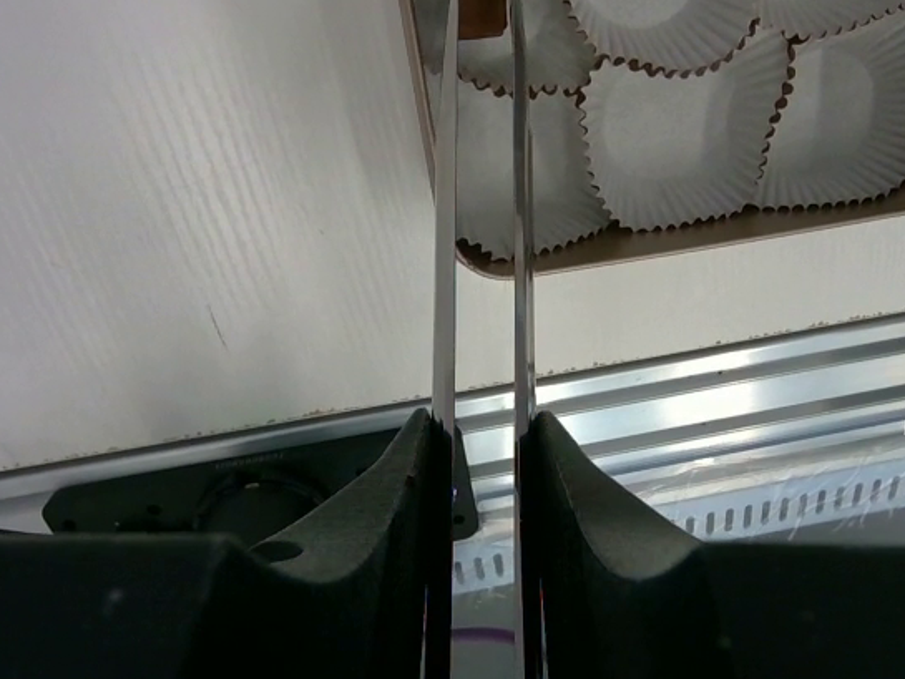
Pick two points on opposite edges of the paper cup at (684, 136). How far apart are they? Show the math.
Actual size: about 6.8 cm
Edge pixels: (589, 156), (771, 118)
Apparent size = sqrt((771 - 589)^2 + (156 - 118)^2) = 186 px
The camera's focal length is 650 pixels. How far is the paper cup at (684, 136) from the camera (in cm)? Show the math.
Depth = focal length * actual size / apparent size = 650 * 6.8 / 186 = 23.8 cm
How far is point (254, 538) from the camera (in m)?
0.270
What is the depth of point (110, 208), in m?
0.250
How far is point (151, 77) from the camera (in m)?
0.230
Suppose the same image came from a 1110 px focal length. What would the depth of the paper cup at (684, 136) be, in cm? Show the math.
Depth = focal length * actual size / apparent size = 1110 * 6.8 / 186 = 40.6 cm
